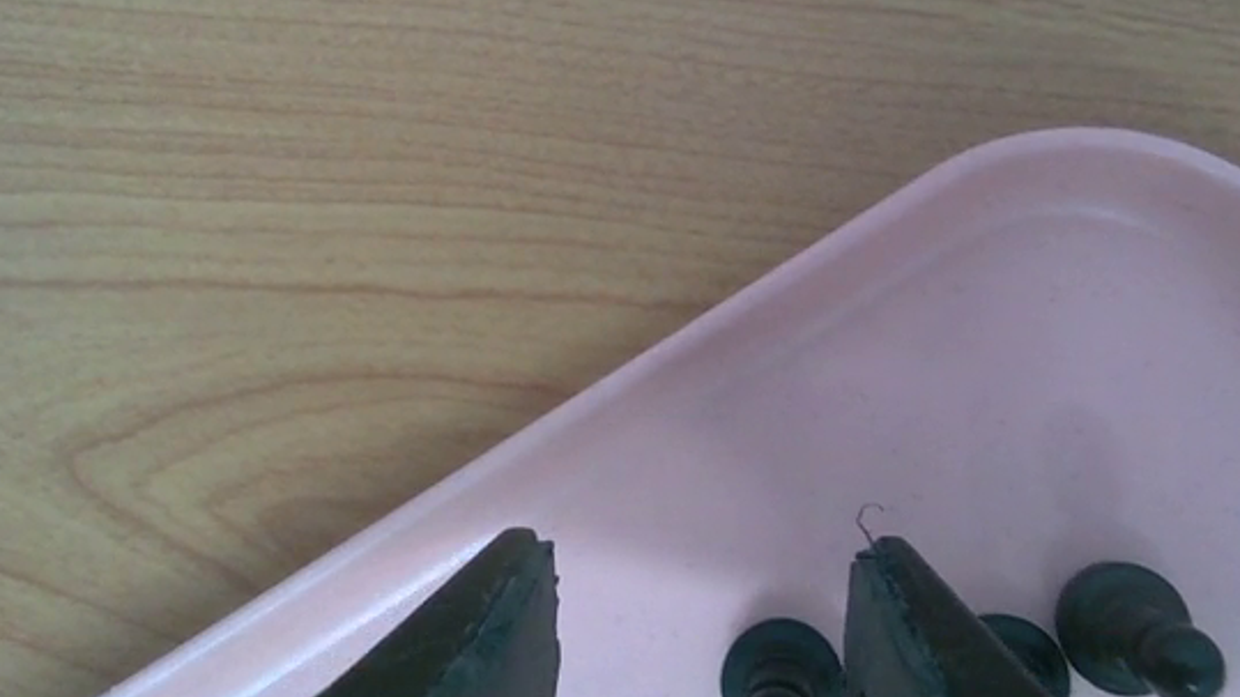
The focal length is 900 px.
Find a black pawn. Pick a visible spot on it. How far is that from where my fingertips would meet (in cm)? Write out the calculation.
Where the fingertips would meet: at (710, 584), depth ≈ 9.5 cm
Black pawn: at (1130, 640), depth ≈ 10.0 cm
Ahead = object depth - fingertip depth = 10.0 - 9.5 = 0.5 cm
Right of the fingertips ≈ 4.7 cm
Down from the fingertips ≈ 0.8 cm
Straight-line distance = √(ahead² + right² + down²) = √(0.5² + 4.7² + 0.8²) = 4.8 cm
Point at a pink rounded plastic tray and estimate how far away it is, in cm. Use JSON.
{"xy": [1084, 348], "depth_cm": 11.7}
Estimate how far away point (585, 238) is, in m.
0.132
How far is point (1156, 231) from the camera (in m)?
0.117
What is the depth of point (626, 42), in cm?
13.6
